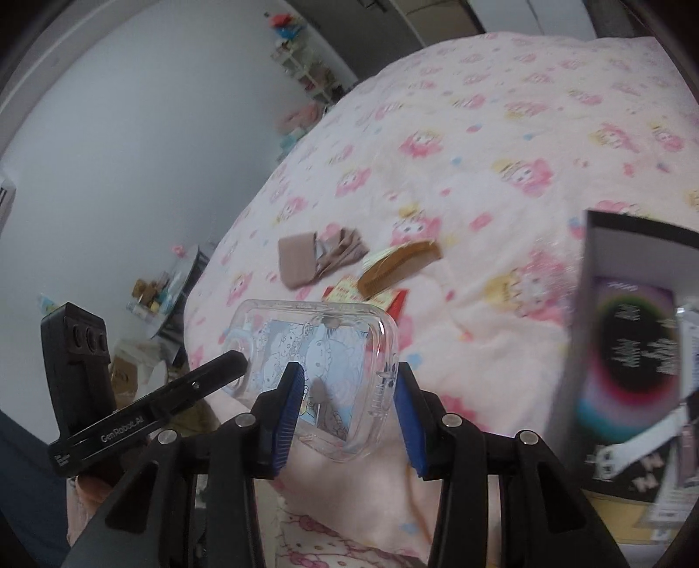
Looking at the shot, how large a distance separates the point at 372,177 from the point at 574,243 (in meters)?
0.37

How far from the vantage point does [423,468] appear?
0.07 m

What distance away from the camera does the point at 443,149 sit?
402 millimetres

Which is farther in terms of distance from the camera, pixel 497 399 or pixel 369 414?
pixel 497 399

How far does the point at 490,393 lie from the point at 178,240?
1968 millimetres

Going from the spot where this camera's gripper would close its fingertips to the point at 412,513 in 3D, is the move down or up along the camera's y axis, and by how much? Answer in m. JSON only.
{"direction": "down", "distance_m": 0.152}

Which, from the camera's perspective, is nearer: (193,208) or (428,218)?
(428,218)

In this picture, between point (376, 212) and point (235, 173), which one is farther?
point (235, 173)

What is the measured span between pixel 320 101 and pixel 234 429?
2.58 m

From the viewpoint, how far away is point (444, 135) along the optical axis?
0.42m

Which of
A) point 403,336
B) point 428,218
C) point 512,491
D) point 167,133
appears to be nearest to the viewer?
point 512,491

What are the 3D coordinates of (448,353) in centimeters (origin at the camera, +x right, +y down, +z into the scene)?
(10.4, 5.6, 25.9)

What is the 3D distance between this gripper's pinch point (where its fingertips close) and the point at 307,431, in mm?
50

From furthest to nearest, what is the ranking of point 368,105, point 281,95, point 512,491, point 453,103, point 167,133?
point 281,95 → point 167,133 → point 368,105 → point 453,103 → point 512,491

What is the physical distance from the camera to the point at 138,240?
1.40 metres

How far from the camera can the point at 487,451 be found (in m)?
0.07

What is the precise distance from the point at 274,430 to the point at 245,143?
7.173 ft

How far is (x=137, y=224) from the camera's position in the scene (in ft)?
4.51

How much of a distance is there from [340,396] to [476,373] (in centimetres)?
15.8

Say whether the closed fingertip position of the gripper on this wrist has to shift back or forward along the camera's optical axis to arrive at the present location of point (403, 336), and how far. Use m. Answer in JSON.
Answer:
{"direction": "forward", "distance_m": 0.170}

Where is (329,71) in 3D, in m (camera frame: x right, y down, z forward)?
(-0.156, -2.060, 1.790)

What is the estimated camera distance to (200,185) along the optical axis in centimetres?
160.6

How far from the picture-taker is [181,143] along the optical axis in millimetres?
1421

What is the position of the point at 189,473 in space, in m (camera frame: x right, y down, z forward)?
(-0.049, 0.055, 0.061)

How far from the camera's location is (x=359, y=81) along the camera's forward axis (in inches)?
78.91

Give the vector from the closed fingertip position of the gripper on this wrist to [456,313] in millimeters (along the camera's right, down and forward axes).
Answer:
(118, -21, 146)

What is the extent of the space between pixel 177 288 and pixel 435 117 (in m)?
1.44
